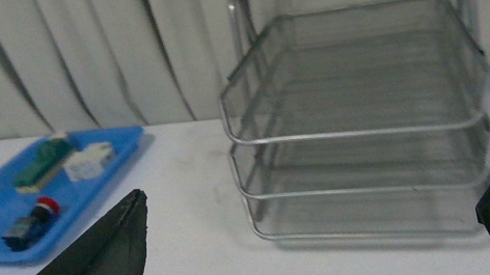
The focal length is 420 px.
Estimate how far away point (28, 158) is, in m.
0.821
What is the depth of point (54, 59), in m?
0.822
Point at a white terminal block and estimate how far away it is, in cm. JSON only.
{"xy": [88, 163], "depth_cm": 71.1}
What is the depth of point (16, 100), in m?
0.898
